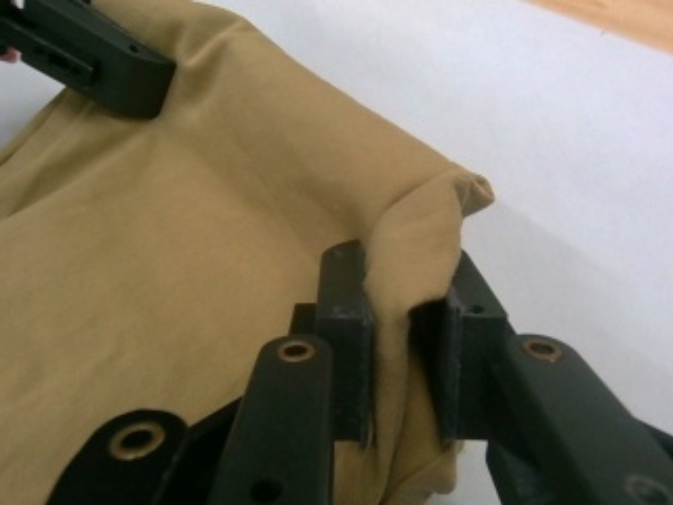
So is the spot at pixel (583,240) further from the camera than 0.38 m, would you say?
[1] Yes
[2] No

[2]

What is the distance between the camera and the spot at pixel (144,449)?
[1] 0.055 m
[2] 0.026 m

[1]

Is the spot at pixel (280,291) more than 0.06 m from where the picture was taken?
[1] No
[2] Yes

[2]

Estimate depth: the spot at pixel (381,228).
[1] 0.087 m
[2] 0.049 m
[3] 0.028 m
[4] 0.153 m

[1]

